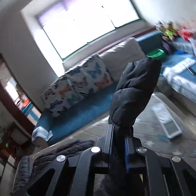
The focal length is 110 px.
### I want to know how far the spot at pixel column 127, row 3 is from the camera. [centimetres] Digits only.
169.2

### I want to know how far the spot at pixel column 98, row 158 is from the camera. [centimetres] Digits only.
7.4

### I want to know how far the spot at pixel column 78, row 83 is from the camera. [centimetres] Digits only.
157.9

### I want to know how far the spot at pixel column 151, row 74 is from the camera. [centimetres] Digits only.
9.9

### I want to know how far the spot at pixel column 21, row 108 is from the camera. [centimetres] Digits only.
252.8

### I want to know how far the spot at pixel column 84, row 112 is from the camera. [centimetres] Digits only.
139.7

